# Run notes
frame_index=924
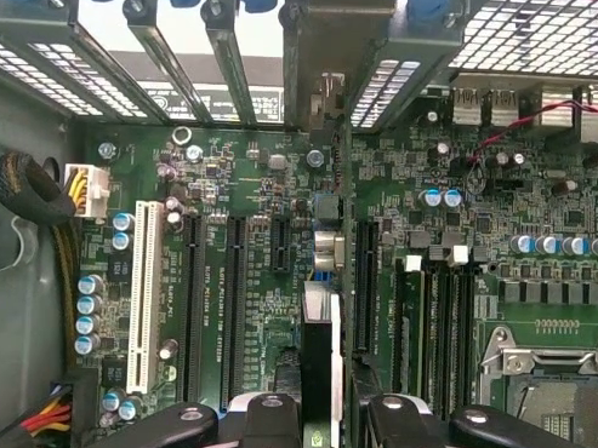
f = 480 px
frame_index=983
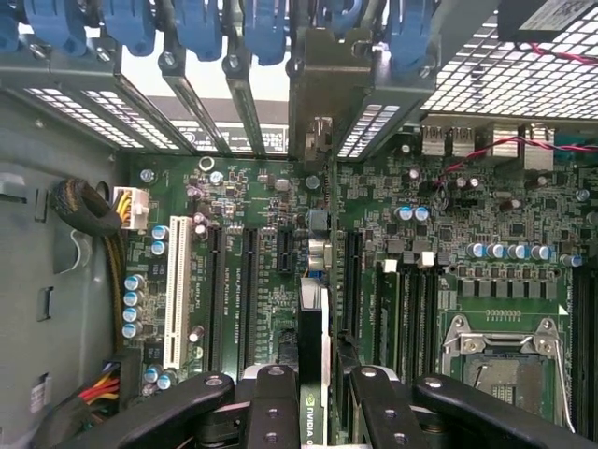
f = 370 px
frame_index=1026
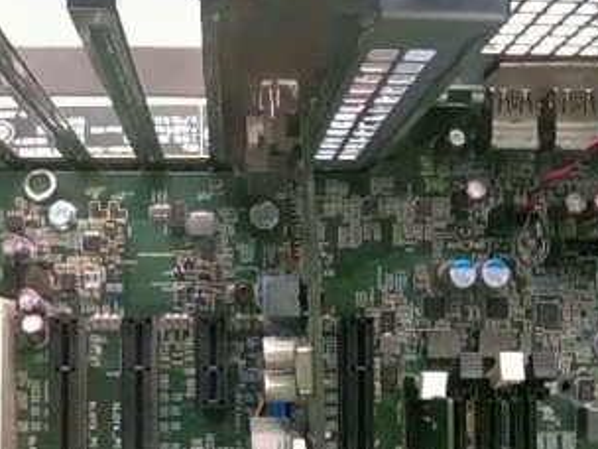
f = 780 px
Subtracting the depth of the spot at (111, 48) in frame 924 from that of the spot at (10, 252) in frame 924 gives 0.040 metres.
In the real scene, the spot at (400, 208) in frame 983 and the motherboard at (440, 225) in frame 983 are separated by 0.029 metres, point to point.
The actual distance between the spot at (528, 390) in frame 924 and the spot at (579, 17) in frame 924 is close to 0.168 metres.
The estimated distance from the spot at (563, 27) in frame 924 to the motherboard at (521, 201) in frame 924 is 0.098 metres.
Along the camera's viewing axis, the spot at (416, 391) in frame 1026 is 0.223 metres out.
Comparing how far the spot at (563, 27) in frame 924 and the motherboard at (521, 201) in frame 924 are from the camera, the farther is the motherboard at (521, 201) in frame 924.
